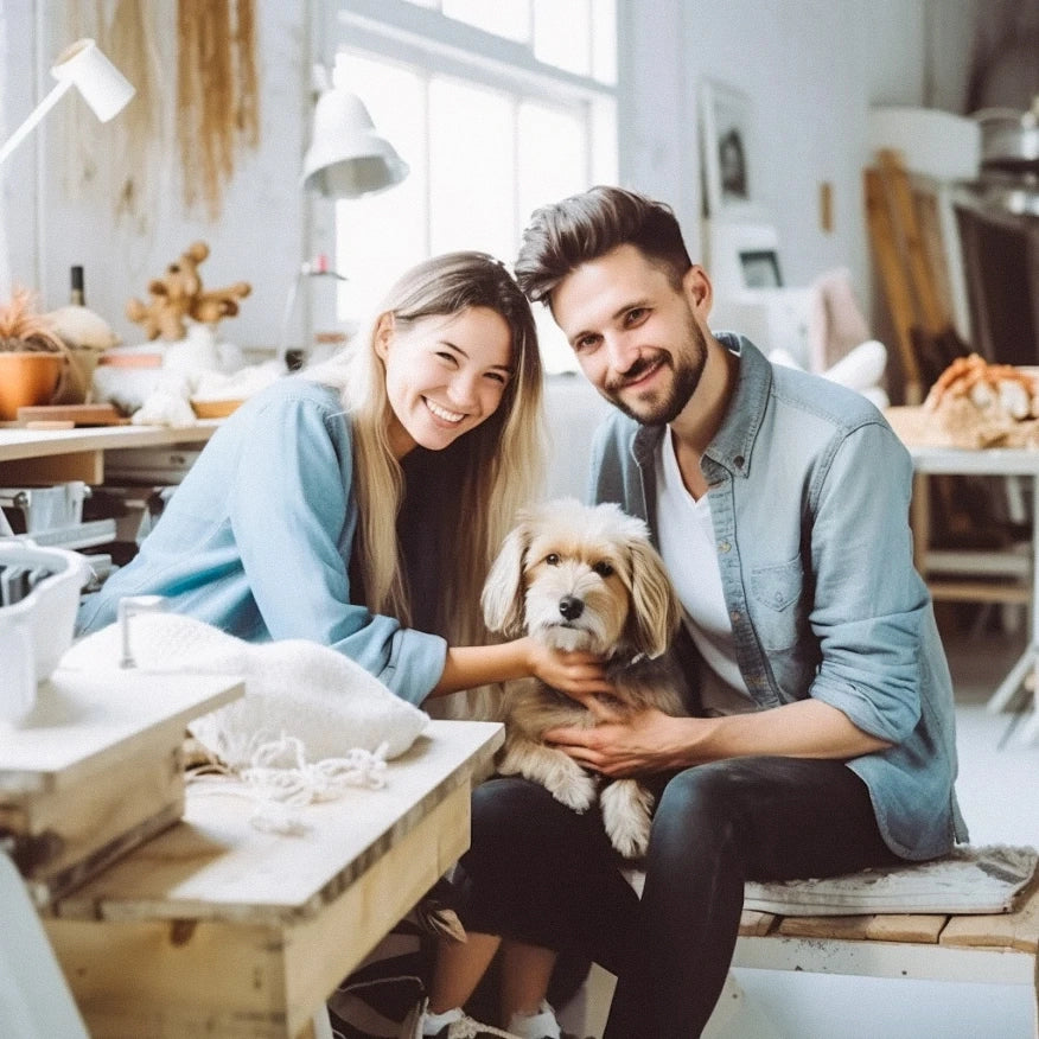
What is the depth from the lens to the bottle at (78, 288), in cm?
276.8
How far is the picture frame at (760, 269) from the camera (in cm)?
569.5
